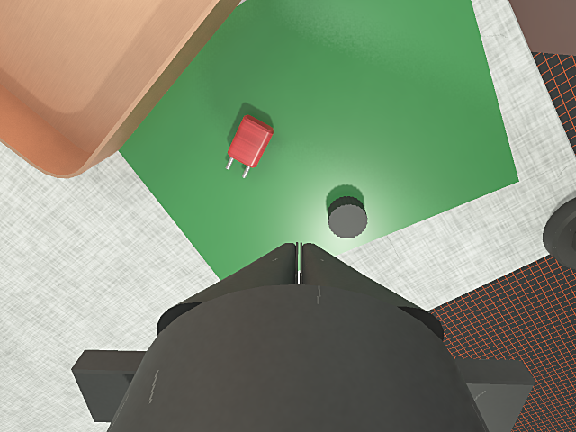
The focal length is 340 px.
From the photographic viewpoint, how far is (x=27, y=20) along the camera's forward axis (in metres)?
0.309

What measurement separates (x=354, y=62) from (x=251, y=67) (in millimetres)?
95

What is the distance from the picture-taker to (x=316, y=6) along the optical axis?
293 millimetres

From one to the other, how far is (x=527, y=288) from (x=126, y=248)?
1384mm

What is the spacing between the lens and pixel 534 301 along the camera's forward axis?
50.39 inches

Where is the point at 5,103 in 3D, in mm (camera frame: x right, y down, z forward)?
(-271, -108, 327)

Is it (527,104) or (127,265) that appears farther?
(127,265)

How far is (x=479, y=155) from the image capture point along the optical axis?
1.133 feet

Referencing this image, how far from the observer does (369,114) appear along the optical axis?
0.333 meters

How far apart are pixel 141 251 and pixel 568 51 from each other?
35.44 inches

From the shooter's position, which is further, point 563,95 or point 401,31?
point 563,95

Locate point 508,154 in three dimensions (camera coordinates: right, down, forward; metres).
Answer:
(0.222, -0.062, 0.343)

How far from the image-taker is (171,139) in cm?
35.7

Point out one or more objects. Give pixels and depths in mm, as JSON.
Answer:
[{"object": "charger", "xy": [249, 142], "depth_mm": 334}, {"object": "cap", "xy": [346, 217], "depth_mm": 364}]

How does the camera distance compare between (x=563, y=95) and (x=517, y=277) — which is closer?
(x=563, y=95)

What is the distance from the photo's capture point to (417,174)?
35.9 centimetres

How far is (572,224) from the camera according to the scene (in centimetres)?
35.4

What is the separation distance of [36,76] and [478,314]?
4.908ft
